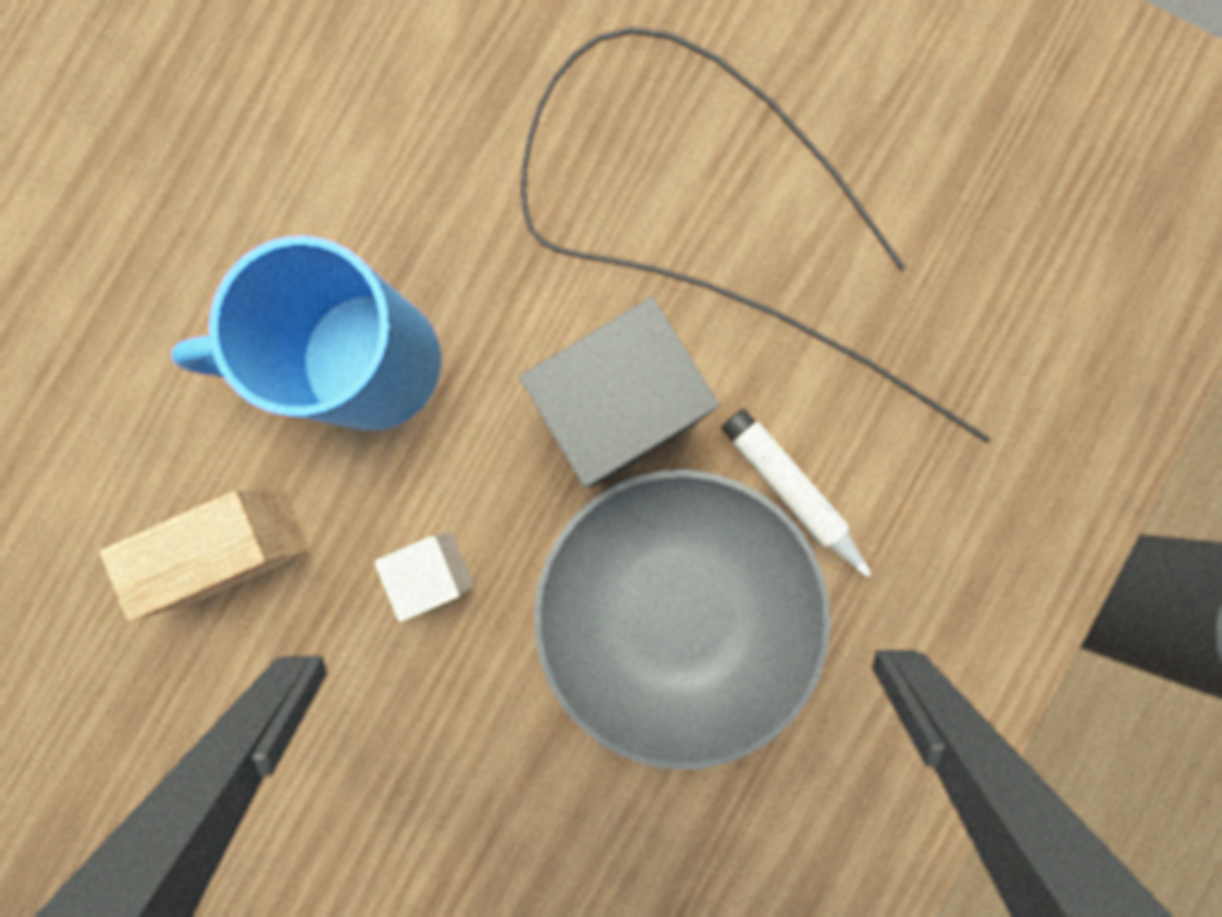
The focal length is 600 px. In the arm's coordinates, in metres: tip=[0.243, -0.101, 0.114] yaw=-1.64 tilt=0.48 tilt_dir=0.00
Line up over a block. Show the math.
Block: at (619, 392)
Where the gripper would land: (615, 546)
Offset right in the picture ≈ 0.003 m
Offset up in the picture ≈ 0.071 m
Picture right, in the arm's axes = (cos(yaw), sin(yaw)) = (cos(-1.64), sin(-1.64)) = (-0.069, -0.998)
Picture up, in the arm's axes = (-sin(yaw), cos(yaw)) = (0.998, -0.069)
Move = offset right * picture right + offset up * picture up = 0.003 * (-0.069, -0.998) + 0.071 * (0.998, -0.069) = (0.071, -0.008) m
New position = tip + move = (0.243, -0.101) + (0.071, -0.008) = (0.314, -0.109) m
Distance to move = sqrt(0.071^2 + (-0.008)^2) = 0.071 m
Already lined up (within 0.02 m)? 0.071 >= 0.02, so no
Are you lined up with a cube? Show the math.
Cube: at (423, 574)
Where the gripper would land: (615, 546)
Offset right in the picture ≈ -0.096 m
Offset up in the picture ≈ -0.012 m
Picture right, in the arm's axes = (cos(yaw), sin(yaw)) = (cos(-1.64), sin(-1.64)) = (-0.069, -0.998)
Picture up, in the arm's axes = (-sin(yaw), cos(yaw)) = (0.998, -0.069)
Move = offset right * picture right + offset up * picture up = -0.096 * (-0.069, -0.998) + (-0.012) * (0.998, -0.069) = (-0.005, 0.097) m
New position = tip + move = (0.243, -0.101) + (-0.005, 0.097) = (0.238, -0.004) m
Distance to move = sqrt((-0.005)^2 + 0.097^2) = 0.097 m
Lined up (within 0.02 m)? 0.097 >= 0.02, so no
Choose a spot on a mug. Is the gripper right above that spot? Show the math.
Mug: at (318, 337)
Where the gripper would land: (615, 546)
Offset right in the picture ≈ -0.166 m
Offset up in the picture ≈ 0.117 m
Picture right, in the arm's axes = (cos(yaw), sin(yaw)) = (cos(-1.64), sin(-1.64)) = (-0.069, -0.998)
Picture up, in the arm's axes = (-sin(yaw), cos(yaw)) = (0.998, -0.069)
Move = offset right * picture right + offset up * picture up = -0.166 * (-0.069, -0.998) + 0.117 * (0.998, -0.069) = (0.128, 0.158) m
New position = tip + move = (0.243, -0.101) + (0.128, 0.158) = (0.371, 0.057) m
Distance to move = sqrt(0.128^2 + 0.158^2) = 0.203 m
Lined up (within 0.02 m)? 0.203 >= 0.02, so no
